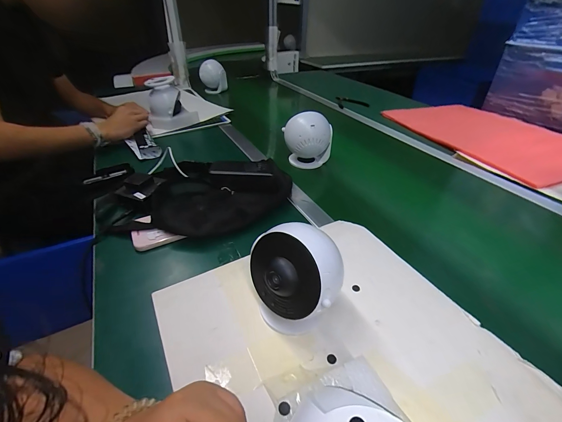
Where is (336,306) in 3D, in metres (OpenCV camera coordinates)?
(0.072, 0.124, 0.362)

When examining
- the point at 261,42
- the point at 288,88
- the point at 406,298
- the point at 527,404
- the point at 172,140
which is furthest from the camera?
the point at 261,42

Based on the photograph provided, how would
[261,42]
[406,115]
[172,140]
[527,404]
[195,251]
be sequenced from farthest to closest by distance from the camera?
1. [261,42]
2. [406,115]
3. [172,140]
4. [195,251]
5. [527,404]

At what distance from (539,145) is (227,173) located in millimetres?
914

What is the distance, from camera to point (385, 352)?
0.321m

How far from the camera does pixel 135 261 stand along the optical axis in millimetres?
437

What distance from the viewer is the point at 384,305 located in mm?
370

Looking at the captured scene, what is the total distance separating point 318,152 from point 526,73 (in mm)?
807

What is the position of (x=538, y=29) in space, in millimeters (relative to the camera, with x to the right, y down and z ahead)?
(788, -553, 855)

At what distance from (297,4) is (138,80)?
4.428 ft

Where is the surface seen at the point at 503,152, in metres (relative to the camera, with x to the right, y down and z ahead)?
(0.689, -0.182, 0.866)

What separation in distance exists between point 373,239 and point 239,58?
90.31 inches

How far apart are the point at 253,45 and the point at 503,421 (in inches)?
97.15

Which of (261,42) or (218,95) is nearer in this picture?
(218,95)

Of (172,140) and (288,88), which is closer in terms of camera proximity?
(172,140)

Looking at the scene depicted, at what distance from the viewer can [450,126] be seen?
1001 mm

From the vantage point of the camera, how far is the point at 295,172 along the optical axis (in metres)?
0.692

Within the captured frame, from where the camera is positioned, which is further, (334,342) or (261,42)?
(261,42)

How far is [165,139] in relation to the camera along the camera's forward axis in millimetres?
836

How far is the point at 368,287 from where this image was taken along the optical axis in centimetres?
39.3

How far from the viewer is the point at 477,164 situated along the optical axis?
28.64 inches

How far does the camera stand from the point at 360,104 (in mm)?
1108

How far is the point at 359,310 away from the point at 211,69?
112.3 cm
